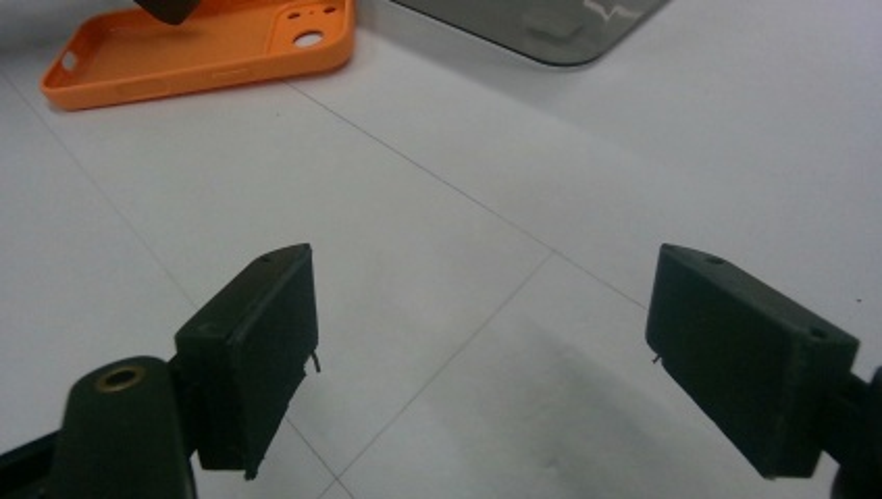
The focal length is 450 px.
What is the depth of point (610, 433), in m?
0.12
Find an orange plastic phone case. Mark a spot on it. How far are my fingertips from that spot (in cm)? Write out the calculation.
Where the fingertips would meet: at (476, 275), depth ~ 11.2 cm
Orange plastic phone case: at (130, 59), depth ~ 23.8 cm
Ahead = object depth - fingertip depth = 23.8 - 11.2 = 12.6 cm
Right of the fingertips ~ -17.3 cm
Down from the fingertips ~ -10.7 cm
Straight-line distance = sqrt(ahead**2 + right**2 + down**2) = sqrt(12.6**2 + (-17.3)**2 + (-10.7)**2) = 23.9 cm
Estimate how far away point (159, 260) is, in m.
0.16
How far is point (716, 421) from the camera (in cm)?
7.8
